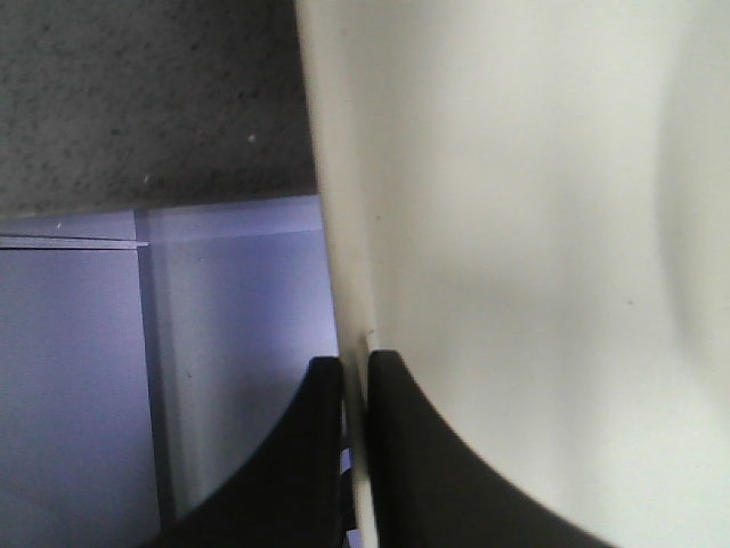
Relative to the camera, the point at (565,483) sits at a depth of 6 inches.
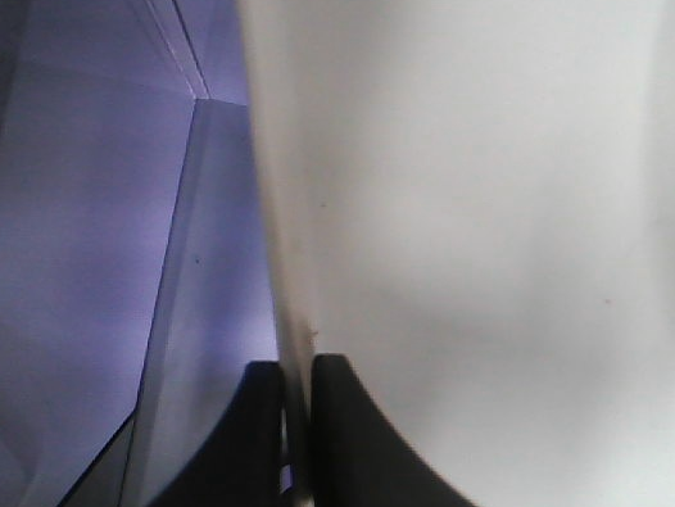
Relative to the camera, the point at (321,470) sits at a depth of 4 inches.
